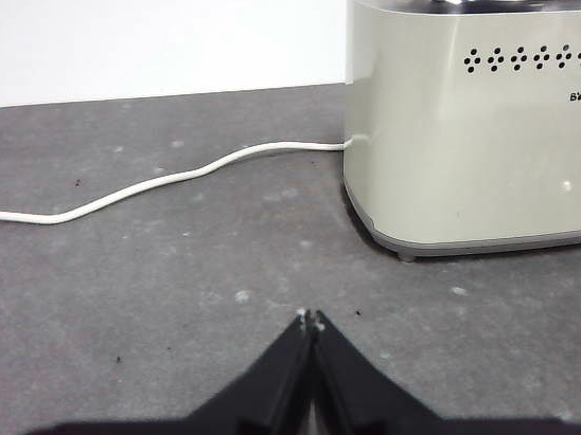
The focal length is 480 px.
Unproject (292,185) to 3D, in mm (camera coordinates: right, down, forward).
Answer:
(2, -31, 465)

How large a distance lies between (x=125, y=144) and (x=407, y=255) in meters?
0.372

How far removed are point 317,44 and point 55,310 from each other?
565 mm

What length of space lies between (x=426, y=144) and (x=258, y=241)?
155mm

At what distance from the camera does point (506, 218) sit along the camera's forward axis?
1.062ft

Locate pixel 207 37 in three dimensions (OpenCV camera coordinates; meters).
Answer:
(-0.120, -0.260, 0.711)

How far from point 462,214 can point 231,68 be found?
1.693 ft

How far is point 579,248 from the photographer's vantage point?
356 millimetres

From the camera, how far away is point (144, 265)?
1.193 ft

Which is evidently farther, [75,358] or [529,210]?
[529,210]

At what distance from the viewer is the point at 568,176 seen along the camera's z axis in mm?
310

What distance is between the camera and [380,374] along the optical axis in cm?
9.4

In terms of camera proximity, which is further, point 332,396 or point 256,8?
point 256,8

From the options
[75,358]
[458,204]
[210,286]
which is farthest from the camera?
[210,286]

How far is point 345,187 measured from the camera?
17.94 inches

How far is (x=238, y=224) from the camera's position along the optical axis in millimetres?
408

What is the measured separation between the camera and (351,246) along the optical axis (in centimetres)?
37.3
